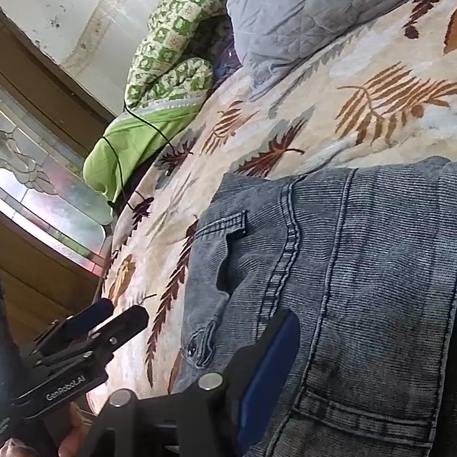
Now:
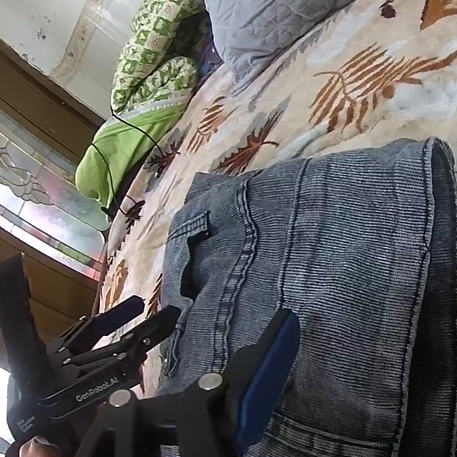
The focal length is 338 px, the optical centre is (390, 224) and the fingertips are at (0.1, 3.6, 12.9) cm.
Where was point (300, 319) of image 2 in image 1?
[348, 311]
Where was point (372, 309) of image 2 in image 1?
[414, 303]
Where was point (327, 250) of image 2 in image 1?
[373, 251]
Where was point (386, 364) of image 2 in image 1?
[426, 351]
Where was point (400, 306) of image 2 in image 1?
[440, 301]
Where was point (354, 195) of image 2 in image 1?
[398, 204]
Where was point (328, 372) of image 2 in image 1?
[375, 358]
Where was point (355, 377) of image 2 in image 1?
[400, 362]
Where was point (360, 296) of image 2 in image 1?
[404, 292]
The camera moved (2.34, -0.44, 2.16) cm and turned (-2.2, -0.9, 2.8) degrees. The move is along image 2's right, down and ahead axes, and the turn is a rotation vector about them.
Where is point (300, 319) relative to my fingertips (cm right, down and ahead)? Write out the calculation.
Match in image 1: (348, 311)
Lens distortion: small
With the camera's turn undone = (348, 311) rotated by (2.2, 0.9, -2.8) degrees = (358, 299)
Disparity in x = 358 - 300 = 58 px
Pixels from centre = 358 - 390 = -32 px
Depth = (focal length * move right - pixels from centre * move ahead) / disparity = (338 * 2.34 - (-32) * 2.16) / 58 = (790.92 - (-69.12)) / 58 = 860.04 / 58 = 14.8 cm
Right of the camera: about -4.2 cm
Down from the camera: about 4.4 cm
Offset = (right, down, depth) - fingertips = (-4.2, 4.4, 14.8) - (0.1, 3.6, 12.9) = (-4.3, 0.8, 1.9) cm
Would closing now pinch that exact spot? no
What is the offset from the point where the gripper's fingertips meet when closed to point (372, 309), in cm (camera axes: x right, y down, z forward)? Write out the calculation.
Match in image 1: (414, 303)
Lens distortion: small
With the camera's turn undone = (414, 303) rotated by (2.2, 0.9, -2.8) degrees = (423, 288)
Disparity in x = 423 - 372 = 51 px
Pixels from centre = 423 - 390 = 33 px
Depth = (focal length * move right - pixels from centre * move ahead) / disparity = (338 * 2.34 - 33 * 2.16) / 51 = (790.92 - 71.28) / 51 = 719.64 / 51 = 14.1 cm
Right of the camera = (x - centre x) * depth / focal length = (372 - 390) * 14.1 / 338 = -0.8 cm
Down from the camera = (y - centre y) * depth / focal length = (309 - 224) * 14.1 / 338 = 3.5 cm
Offset = (right, down, depth) - fingertips = (-0.8, 3.5, 14.1) - (0.1, 3.6, 12.9) = (-0.9, -0.1, 1.2) cm
Would closing now pinch that exact spot? maybe
